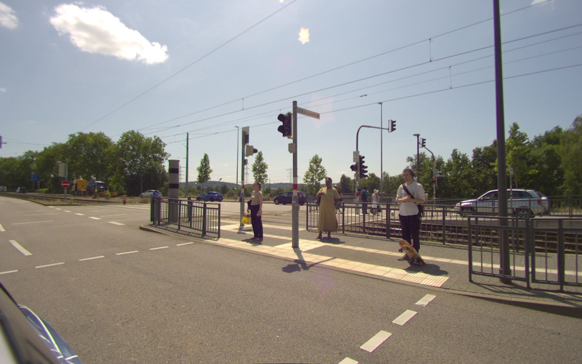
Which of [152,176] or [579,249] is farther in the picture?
[152,176]

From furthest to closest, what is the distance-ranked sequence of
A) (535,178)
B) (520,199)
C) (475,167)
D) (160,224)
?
(475,167) → (535,178) → (520,199) → (160,224)

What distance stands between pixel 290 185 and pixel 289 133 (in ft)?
3.99

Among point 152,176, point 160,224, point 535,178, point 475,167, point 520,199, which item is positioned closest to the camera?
point 160,224

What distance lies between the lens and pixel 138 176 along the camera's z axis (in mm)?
63699

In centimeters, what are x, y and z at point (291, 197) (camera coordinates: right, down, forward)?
(12, 38, 737)

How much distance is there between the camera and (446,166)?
189 ft

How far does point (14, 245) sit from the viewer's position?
7515mm

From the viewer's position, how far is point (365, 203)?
349 inches

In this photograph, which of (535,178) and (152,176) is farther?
(152,176)

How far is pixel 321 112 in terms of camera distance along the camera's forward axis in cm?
809

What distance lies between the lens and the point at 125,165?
66.8 metres

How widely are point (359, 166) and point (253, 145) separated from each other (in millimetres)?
8774

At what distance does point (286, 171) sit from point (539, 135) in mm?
73766

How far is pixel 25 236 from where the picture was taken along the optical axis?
351 inches

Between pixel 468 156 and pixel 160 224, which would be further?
pixel 468 156

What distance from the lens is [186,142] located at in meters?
58.5

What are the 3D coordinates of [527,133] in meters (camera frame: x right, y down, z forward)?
(23.09, -4.44, 28.99)

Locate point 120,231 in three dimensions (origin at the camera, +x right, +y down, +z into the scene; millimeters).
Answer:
(-5402, 1591, 9831)

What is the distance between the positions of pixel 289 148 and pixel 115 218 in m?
10.9

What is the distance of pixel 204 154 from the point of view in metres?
56.9

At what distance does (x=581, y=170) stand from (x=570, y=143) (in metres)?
6.70

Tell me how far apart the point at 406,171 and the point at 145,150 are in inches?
2742
